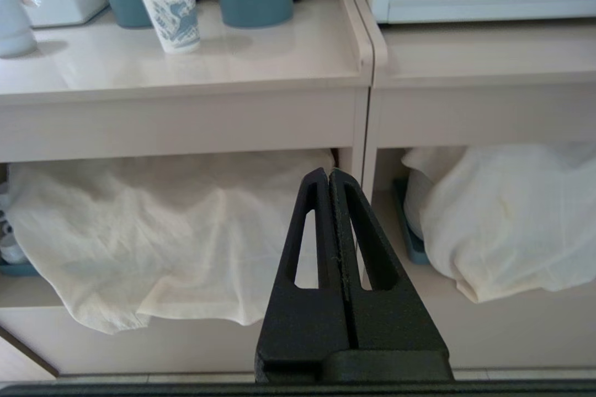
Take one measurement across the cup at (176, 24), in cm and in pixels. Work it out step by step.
True size ≈ 5.6 cm
Opposite edges: (154, 27), (198, 23)
Size in the image = √((198 - 154)² + (27 - 23)²) = 44 px
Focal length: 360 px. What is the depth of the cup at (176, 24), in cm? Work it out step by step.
Distance from the camera = focal length · true size / size in the image = 360 · 5.6 / 44 = 45.8 cm
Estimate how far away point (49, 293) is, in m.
0.80
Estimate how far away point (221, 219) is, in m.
0.71
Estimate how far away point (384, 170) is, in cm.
94.7
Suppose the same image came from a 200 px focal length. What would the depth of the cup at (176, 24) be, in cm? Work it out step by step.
Distance from the camera = focal length · true size / size in the image = 200 · 5.6 / 44 = 25.5 cm
